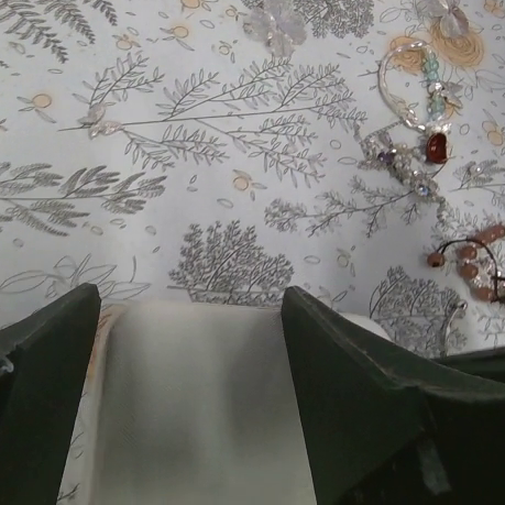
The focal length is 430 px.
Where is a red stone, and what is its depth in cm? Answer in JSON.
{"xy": [437, 147], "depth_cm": 24.2}
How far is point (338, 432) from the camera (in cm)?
9.4
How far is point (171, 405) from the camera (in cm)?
13.3
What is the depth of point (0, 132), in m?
0.202
